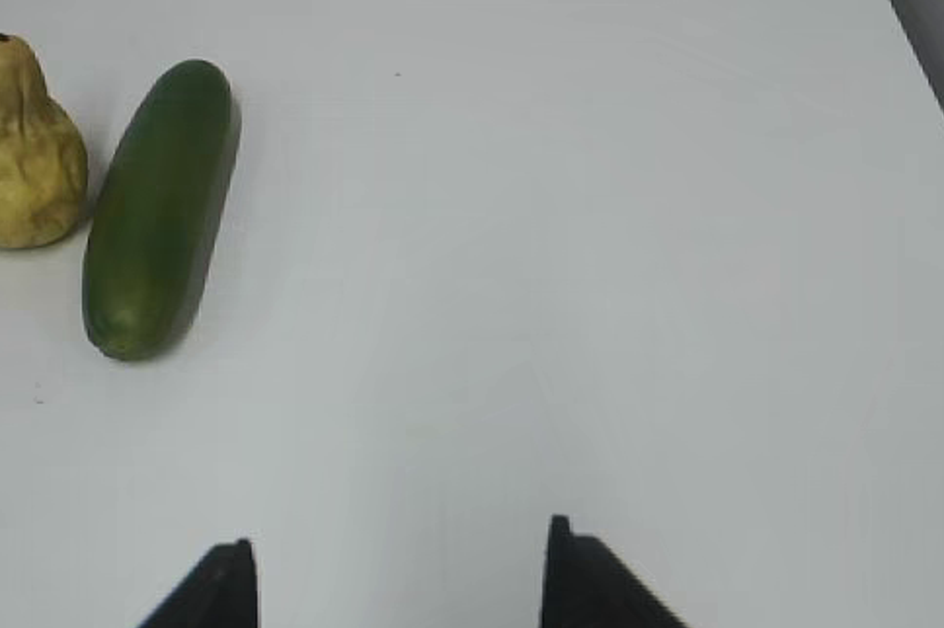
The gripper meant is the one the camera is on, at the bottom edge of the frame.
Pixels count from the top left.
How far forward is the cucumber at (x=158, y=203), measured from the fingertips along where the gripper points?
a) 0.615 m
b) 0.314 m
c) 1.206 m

b

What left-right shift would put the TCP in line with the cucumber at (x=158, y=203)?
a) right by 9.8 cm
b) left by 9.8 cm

b

